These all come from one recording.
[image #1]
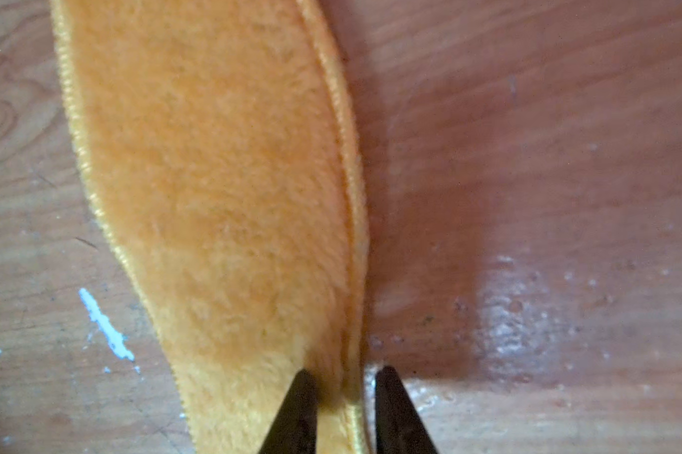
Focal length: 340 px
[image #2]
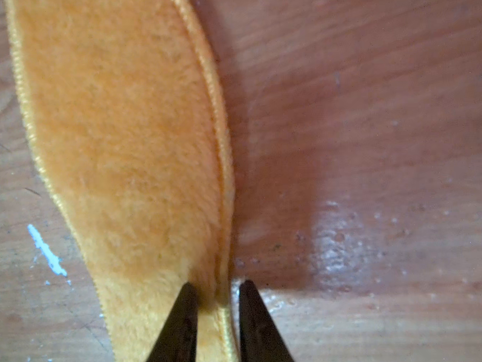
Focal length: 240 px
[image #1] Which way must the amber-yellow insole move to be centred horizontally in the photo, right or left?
right

